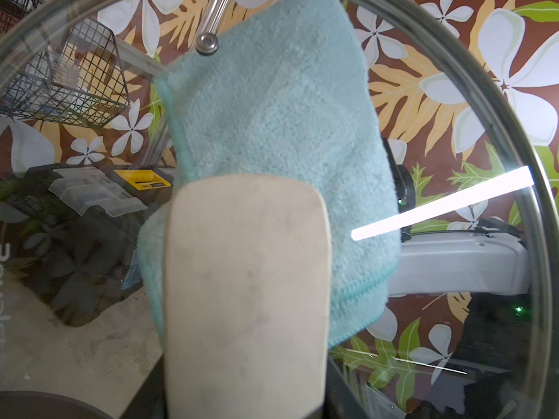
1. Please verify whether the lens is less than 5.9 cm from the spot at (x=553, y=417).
No.
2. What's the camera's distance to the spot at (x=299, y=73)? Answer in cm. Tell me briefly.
The distance between the lens and the spot at (x=299, y=73) is 11.0 cm.
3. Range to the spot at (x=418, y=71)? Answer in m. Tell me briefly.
From the viewpoint of this photo, the spot at (x=418, y=71) is 0.606 m away.
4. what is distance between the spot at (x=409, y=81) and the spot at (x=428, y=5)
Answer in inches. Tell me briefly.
The real-world distance between the spot at (x=409, y=81) and the spot at (x=428, y=5) is approximately 5.7 in.
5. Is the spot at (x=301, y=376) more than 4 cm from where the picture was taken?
Yes.
